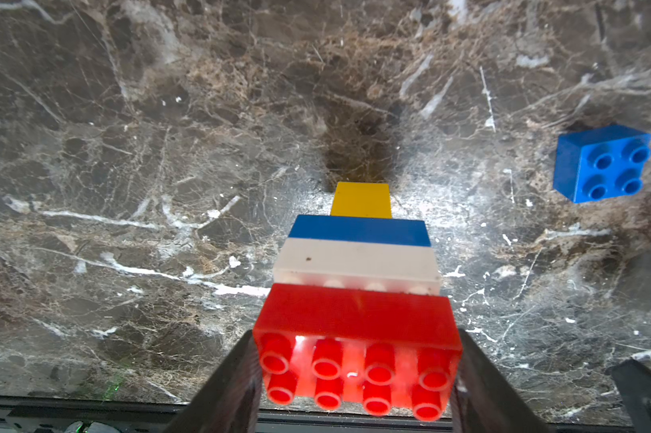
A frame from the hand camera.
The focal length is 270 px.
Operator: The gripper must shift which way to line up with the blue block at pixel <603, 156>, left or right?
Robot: Right
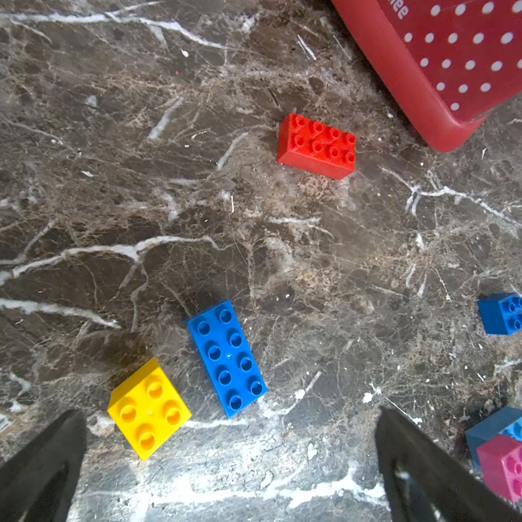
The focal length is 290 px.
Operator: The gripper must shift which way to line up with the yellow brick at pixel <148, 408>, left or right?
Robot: Left
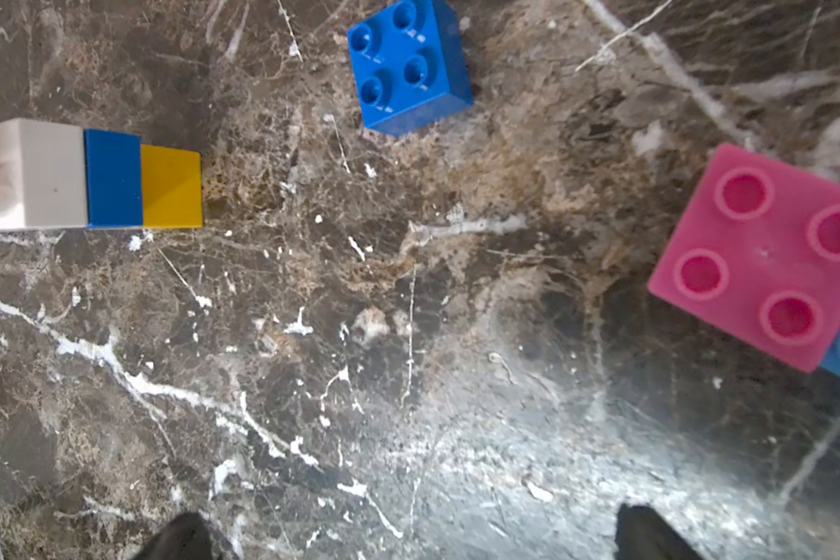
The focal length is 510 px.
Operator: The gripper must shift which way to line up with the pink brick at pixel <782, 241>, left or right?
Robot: Right
